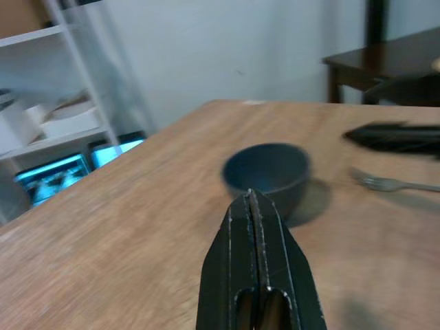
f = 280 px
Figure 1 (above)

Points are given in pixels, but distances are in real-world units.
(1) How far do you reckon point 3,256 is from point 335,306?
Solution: 15.6 inches
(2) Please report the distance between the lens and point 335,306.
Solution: 8.5 inches
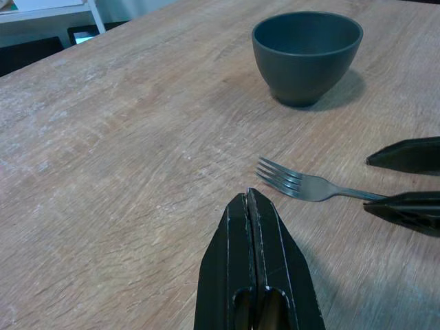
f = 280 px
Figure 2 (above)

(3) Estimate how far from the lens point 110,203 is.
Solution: 8.3 inches
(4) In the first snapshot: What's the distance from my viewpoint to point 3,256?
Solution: 14.0 inches
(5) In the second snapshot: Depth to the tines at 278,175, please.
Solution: 8.5 inches
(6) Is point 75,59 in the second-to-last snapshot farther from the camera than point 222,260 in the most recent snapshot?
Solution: yes
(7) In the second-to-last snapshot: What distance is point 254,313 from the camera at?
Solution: 2.7 inches
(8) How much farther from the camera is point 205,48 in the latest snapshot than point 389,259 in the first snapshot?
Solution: 5.6 inches
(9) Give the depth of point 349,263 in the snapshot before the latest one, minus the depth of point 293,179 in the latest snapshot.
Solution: 1.3 inches
